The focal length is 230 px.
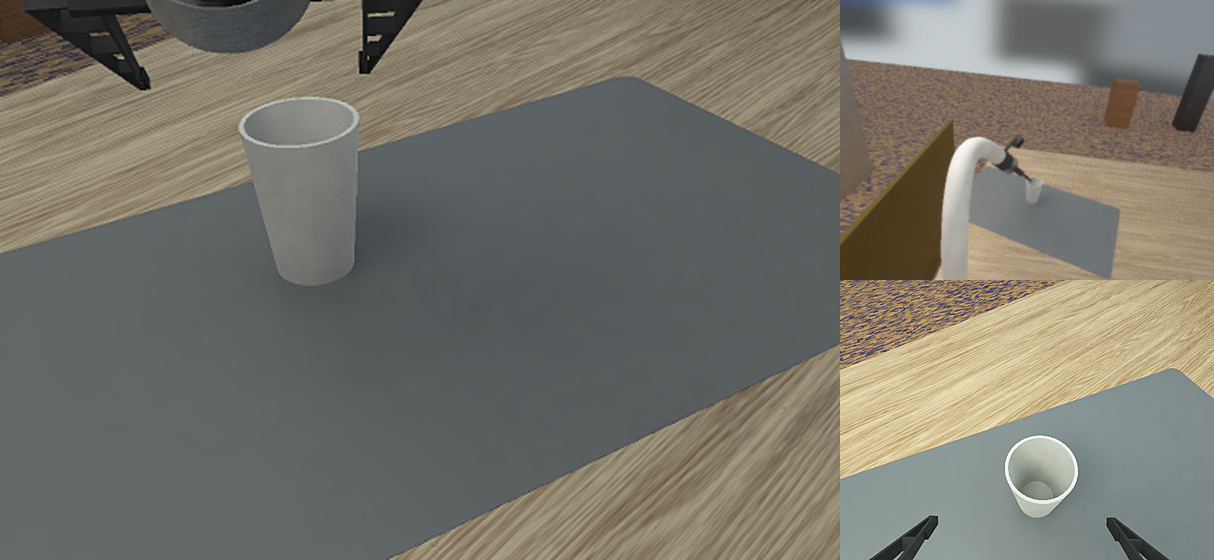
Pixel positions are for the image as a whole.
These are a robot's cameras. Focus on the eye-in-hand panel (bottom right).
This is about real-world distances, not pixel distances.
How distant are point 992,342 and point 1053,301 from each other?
23.6cm

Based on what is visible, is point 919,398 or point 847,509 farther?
point 919,398

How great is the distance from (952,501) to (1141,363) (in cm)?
43.1

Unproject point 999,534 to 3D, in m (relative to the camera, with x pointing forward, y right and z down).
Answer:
(0.273, -0.034, 0.139)

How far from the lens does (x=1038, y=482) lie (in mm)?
307

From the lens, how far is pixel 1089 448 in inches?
13.54

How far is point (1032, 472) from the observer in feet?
0.95

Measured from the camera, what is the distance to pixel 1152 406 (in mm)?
395

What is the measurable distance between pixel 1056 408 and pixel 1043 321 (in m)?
0.27

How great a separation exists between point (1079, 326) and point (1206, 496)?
16.41 inches

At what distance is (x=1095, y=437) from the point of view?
356 millimetres

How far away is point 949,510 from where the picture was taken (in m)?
0.29

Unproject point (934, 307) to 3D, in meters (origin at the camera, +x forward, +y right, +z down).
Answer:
(1.870, -0.762, -0.931)

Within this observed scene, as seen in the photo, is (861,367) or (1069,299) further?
(1069,299)

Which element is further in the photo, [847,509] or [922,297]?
[922,297]

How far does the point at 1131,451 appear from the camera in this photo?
342mm

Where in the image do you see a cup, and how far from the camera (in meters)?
(1040, 474), 0.294 meters

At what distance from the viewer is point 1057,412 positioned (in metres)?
0.38
